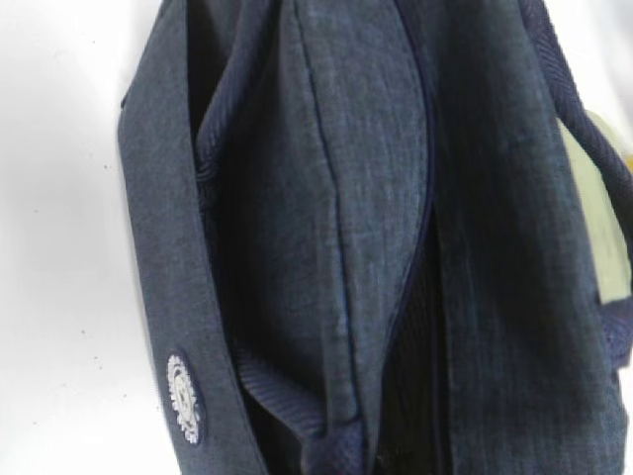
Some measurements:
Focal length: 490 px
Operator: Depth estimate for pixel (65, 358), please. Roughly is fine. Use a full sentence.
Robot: From the viewpoint of this photo, pixel (65, 358) is 29cm away.
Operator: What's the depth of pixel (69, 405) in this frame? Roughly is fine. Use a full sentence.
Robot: Pixel (69, 405) appears at a camera distance of 29cm.
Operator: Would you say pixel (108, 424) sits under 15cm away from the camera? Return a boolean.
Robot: false
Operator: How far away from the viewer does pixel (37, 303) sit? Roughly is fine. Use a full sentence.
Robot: Along the camera's viewing axis, pixel (37, 303) is 29cm out.
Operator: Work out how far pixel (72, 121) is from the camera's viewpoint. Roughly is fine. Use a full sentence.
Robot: Relative to the camera, pixel (72, 121) sits at a depth of 31cm.
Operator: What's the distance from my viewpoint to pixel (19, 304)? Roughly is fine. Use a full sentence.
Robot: From the viewpoint of this photo, pixel (19, 304) is 28cm away.
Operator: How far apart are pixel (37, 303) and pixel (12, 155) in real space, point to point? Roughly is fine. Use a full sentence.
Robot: The distance separating pixel (37, 303) and pixel (12, 155) is roughly 9cm.
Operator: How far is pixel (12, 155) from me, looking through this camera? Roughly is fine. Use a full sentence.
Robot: Pixel (12, 155) lies at roughly 29cm from the camera.
